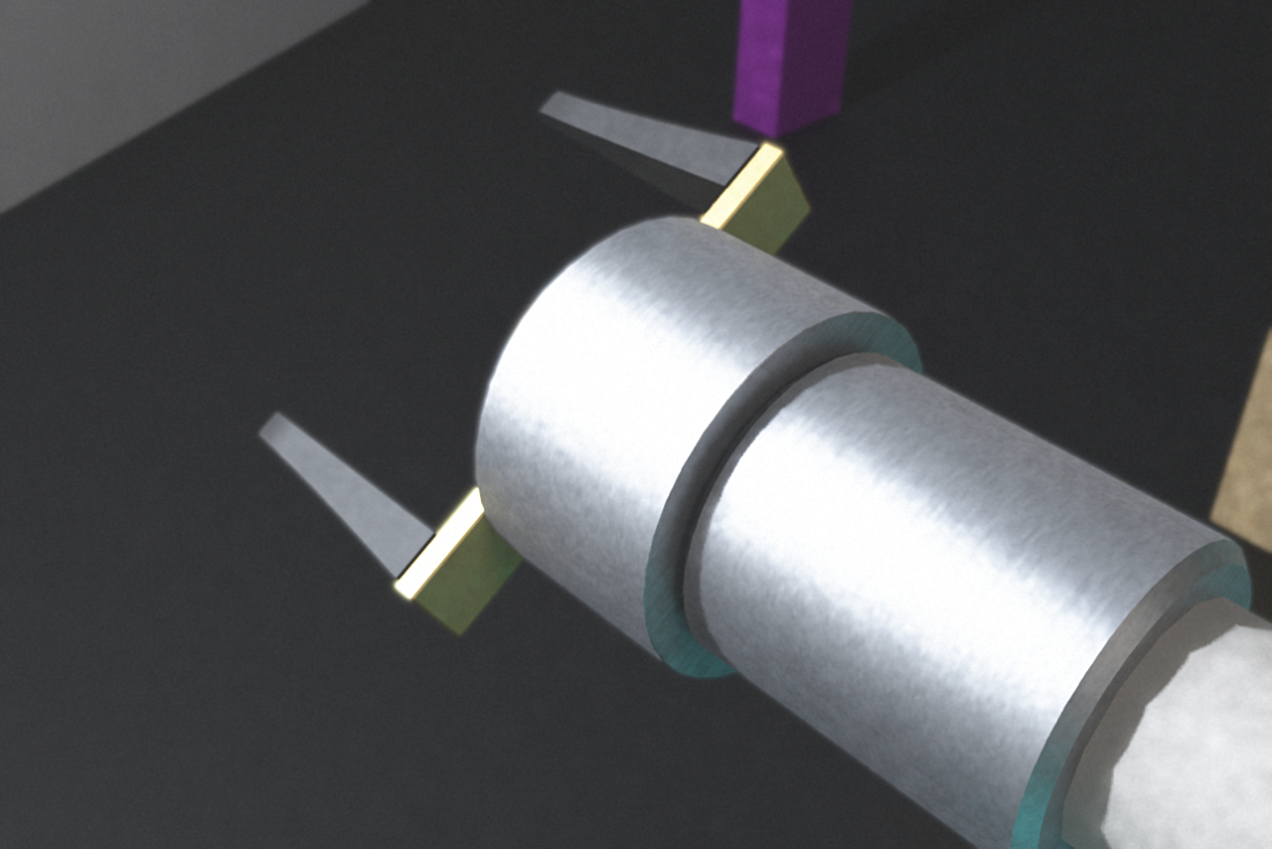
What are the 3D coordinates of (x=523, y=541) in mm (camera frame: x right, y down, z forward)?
(-23, 23, 317)

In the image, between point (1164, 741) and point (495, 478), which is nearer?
point (1164, 741)

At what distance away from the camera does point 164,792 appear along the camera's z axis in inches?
52.68

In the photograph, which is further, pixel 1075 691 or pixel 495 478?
pixel 495 478

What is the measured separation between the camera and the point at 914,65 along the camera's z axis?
2631 millimetres

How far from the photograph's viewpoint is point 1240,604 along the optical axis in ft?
0.89

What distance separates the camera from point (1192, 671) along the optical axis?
0.794 feet

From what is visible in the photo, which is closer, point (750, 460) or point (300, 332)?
point (750, 460)

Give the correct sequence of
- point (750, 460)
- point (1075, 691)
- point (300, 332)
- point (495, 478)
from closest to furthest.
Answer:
1. point (1075, 691)
2. point (750, 460)
3. point (495, 478)
4. point (300, 332)

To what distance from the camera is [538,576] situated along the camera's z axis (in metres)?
1.57

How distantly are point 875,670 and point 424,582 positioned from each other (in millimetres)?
103

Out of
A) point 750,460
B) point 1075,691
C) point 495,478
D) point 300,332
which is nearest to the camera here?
point 1075,691

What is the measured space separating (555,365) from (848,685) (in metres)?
0.08

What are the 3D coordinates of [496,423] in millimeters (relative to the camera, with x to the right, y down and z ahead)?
(-27, 0, 307)

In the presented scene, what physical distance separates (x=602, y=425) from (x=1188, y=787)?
117mm

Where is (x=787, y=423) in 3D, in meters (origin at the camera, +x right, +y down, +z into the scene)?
(0.027, 0.000, 0.280)

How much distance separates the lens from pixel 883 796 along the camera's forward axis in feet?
4.46

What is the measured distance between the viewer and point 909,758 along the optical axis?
0.26m

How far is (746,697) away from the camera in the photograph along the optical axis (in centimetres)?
144.8

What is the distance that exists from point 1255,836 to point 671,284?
0.14 m

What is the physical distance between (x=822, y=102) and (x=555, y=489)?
7.243 ft

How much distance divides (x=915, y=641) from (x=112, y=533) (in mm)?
1473

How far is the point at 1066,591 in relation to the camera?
0.25 metres
